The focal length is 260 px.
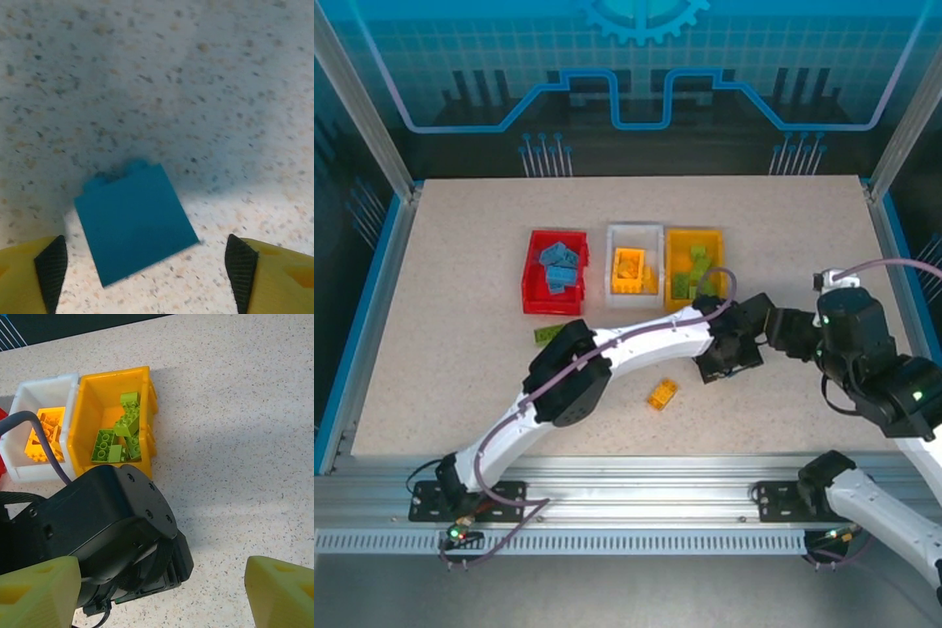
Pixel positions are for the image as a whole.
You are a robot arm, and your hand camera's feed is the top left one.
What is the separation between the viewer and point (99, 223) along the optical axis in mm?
81

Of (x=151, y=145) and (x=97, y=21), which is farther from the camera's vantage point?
(x=151, y=145)

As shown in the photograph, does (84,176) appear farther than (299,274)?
Yes

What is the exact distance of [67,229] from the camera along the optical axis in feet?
0.319

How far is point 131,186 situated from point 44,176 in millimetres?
31

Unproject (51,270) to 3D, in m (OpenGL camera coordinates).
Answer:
(-0.033, -0.036, -0.078)

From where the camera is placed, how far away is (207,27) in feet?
0.285

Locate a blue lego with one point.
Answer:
(133,223)

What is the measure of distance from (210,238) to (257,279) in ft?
0.178

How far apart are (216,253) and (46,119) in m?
0.101

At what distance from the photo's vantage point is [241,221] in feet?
0.414

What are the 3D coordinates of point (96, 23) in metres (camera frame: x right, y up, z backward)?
(-0.018, 0.040, -0.075)

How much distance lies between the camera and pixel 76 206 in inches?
3.24

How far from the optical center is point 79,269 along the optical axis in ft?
0.347

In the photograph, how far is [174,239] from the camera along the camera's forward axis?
7.9 centimetres

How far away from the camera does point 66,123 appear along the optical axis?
8.3 centimetres

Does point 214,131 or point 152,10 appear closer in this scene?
point 152,10

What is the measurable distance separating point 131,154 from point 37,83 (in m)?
0.039
